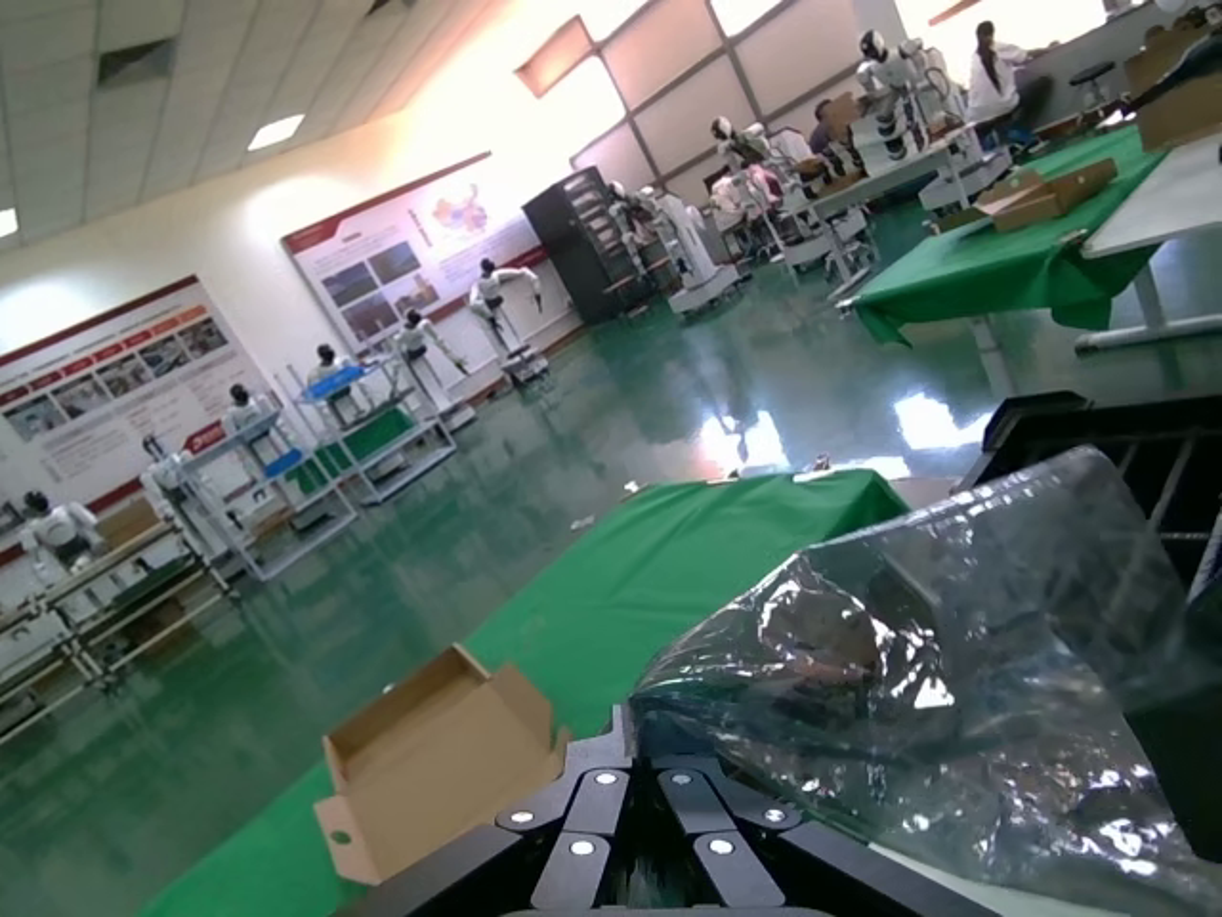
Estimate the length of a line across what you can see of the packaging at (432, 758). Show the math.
Real span ~ 29.7 cm
Edge pixels: (322, 832), (535, 690)
Apparent span = sqrt((535 - 322)**2 + (832 - 690)**2) = 256 px
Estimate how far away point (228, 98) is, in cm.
624.6
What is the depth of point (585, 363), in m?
8.056
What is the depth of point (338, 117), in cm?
783.2
